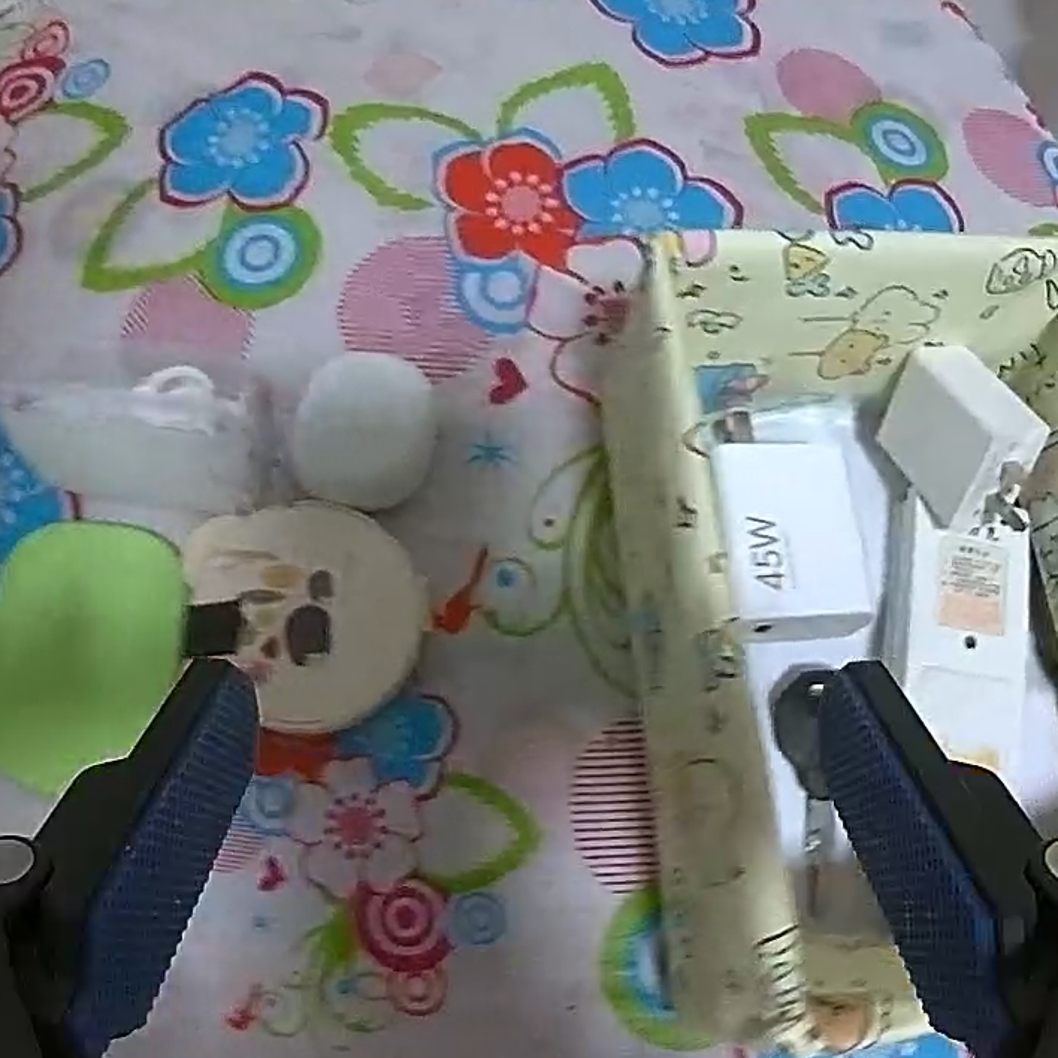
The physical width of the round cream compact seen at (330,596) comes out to 6 cm.
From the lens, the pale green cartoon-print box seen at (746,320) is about 25 cm away.
